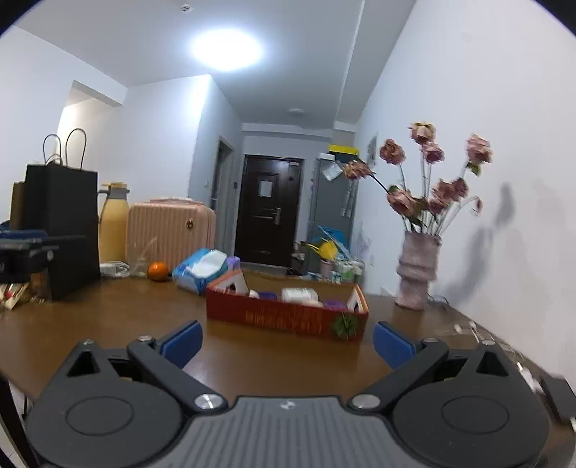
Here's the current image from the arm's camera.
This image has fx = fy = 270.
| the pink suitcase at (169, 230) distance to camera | 79.7 centimeters |
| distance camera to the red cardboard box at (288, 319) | 51.1 centimeters |
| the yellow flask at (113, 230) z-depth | 81.5 centimeters |
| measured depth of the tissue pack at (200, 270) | 69.8 centimeters |
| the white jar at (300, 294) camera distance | 65.8 centimeters |
